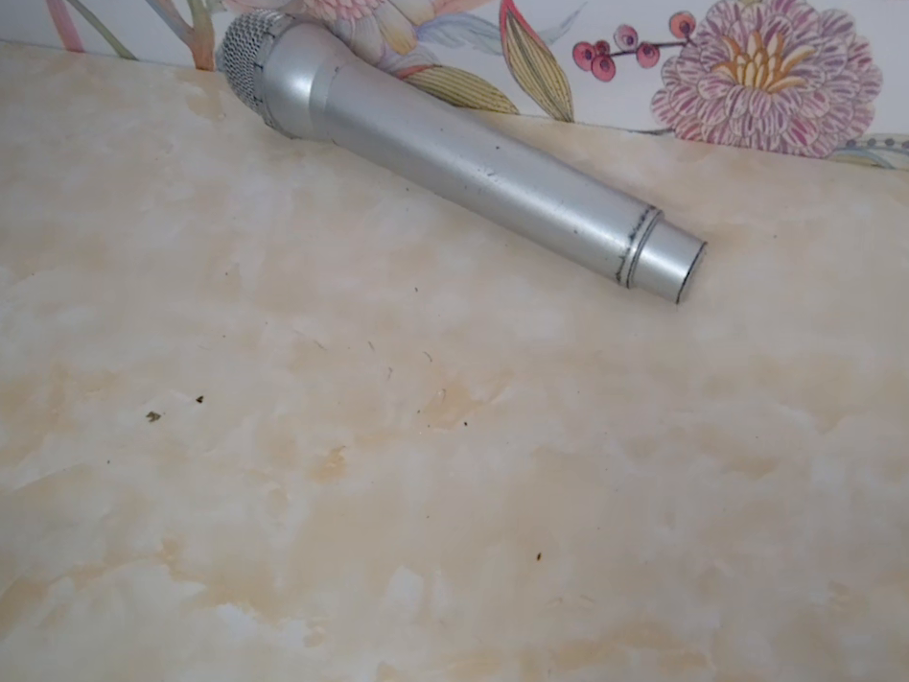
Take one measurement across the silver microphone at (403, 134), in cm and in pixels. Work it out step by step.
Real size ≈ 22.8 cm
Edge pixels: (223, 37), (685, 287)
Size in pixels = √((685 − 223)² + (287 − 37)²) = 525 px
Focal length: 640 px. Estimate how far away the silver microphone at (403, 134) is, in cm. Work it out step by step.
Depth = focal length × real size / size in pixels = 640 × 22.8 / 525 = 27.8 cm
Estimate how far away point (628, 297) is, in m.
0.27
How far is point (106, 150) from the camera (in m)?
0.32
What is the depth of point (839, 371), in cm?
24.7
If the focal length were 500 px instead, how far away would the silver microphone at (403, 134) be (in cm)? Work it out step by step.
Depth = focal length × real size / size in pixels = 500 × 22.8 / 525 = 21.7 cm
